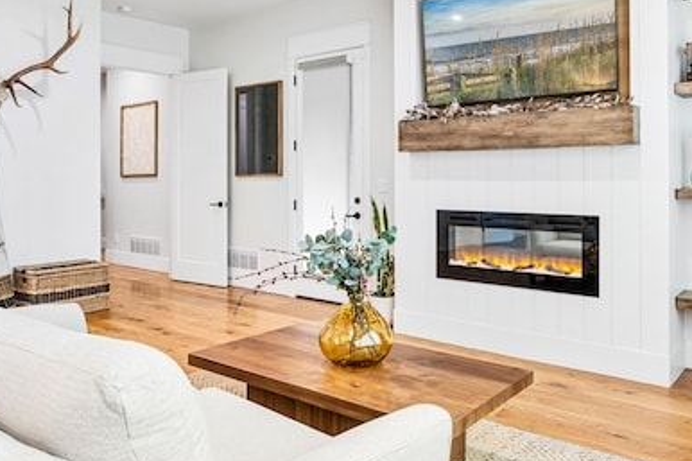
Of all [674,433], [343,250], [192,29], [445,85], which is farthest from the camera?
[192,29]

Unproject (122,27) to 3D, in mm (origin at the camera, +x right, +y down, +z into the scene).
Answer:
(-2225, -2051, 6219)

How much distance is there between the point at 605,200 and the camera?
331cm

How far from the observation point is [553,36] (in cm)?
343

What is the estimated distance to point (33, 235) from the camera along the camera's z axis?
17.5 feet

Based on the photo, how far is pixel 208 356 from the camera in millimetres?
2427

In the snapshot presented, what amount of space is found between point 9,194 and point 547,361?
4399mm

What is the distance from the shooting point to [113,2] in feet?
18.7

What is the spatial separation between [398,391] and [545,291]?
195 centimetres

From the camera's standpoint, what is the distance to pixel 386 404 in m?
1.86

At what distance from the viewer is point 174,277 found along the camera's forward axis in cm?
681

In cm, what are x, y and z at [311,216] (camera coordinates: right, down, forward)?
(-31, -14, 575)

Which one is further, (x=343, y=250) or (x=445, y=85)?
(x=445, y=85)

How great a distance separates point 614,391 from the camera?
3.06m

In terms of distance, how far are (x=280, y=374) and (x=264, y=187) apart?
4.00 metres

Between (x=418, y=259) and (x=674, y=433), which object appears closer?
(x=674, y=433)

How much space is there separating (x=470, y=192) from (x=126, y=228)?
5573 millimetres

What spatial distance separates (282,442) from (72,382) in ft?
2.64

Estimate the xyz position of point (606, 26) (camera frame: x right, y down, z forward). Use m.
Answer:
(1.48, -1.16, 3.22)

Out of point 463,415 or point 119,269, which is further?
point 119,269

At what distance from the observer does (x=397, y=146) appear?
13.9 feet

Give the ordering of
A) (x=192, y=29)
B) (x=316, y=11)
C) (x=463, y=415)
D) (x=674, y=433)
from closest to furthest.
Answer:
(x=463, y=415) < (x=674, y=433) < (x=316, y=11) < (x=192, y=29)

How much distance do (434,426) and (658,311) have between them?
2.46m
